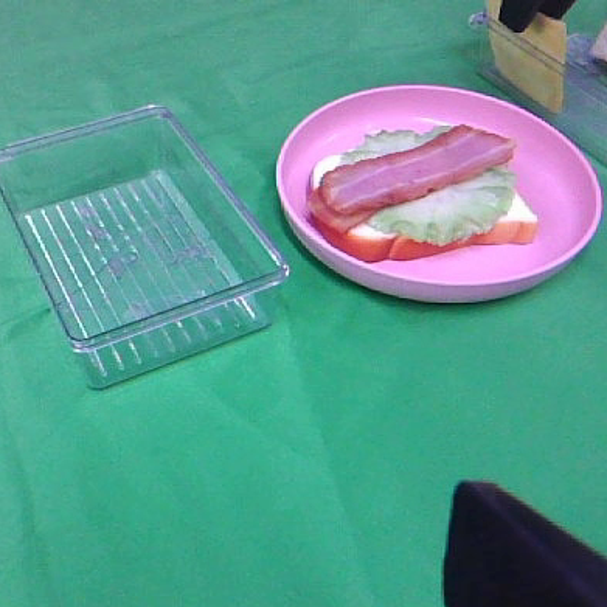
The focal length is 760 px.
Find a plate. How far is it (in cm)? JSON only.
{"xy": [556, 177], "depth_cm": 53.6}
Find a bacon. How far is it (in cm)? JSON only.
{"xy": [356, 190], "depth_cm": 50.3}
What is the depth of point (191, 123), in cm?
61.2
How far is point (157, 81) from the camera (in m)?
0.65
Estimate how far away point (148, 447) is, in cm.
41.8
